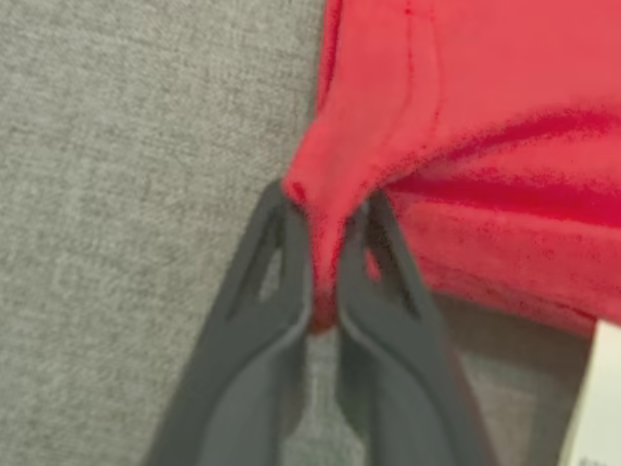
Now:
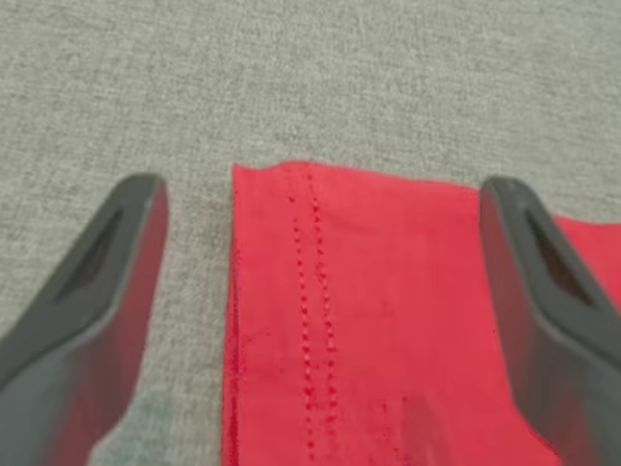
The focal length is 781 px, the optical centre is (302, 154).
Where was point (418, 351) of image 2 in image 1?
out of view
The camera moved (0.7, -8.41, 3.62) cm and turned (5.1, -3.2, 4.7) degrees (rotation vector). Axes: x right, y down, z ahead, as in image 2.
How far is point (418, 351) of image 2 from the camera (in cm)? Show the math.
Same point in image 1: out of view, so can't triangulate
Depth ~ 15.2 cm
